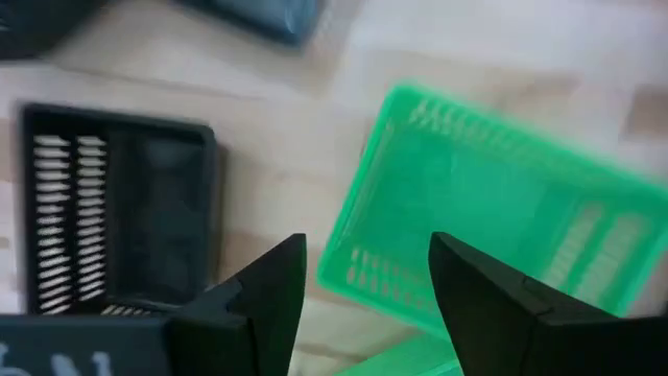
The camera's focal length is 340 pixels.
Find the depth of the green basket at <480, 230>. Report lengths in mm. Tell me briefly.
Close to 233 millimetres.
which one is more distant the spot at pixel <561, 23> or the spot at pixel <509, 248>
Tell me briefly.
My answer is the spot at pixel <509, 248>.
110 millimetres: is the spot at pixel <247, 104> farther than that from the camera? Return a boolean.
true
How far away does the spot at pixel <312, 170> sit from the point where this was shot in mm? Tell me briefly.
Maybe 236 millimetres.
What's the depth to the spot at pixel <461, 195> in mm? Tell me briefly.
It's 230 millimetres away.
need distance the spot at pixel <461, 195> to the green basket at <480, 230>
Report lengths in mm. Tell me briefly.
I get 28 millimetres.
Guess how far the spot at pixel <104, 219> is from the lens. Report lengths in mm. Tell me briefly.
Estimated at 244 millimetres.
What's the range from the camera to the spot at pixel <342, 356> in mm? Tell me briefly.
It's roughly 268 millimetres from the lens.
